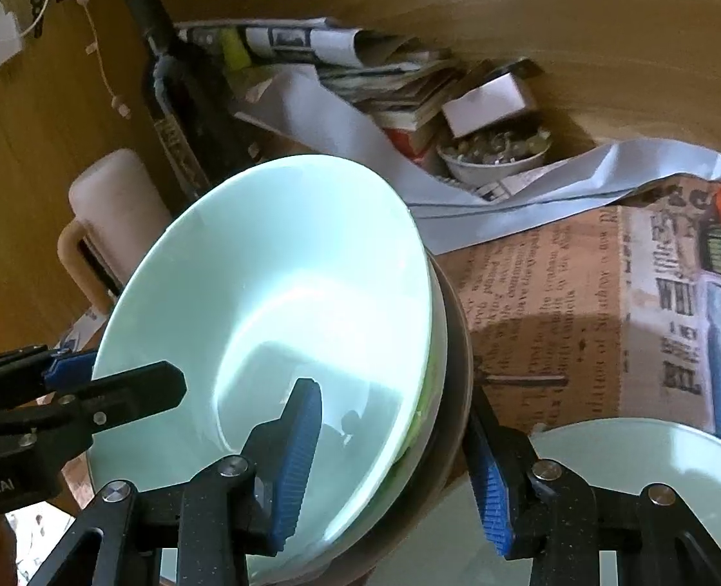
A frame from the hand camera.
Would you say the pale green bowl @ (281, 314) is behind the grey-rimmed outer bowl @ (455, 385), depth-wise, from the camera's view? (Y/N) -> Y
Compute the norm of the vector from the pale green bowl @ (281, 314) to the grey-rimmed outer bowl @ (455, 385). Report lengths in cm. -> roughly 9.2 cm
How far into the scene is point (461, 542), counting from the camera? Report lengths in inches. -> roughly 5.2 in
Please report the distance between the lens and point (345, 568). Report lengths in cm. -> roughly 8.5 cm
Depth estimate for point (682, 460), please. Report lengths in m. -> roughly 0.115 m
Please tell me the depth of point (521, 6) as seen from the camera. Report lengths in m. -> roughly 0.271 m
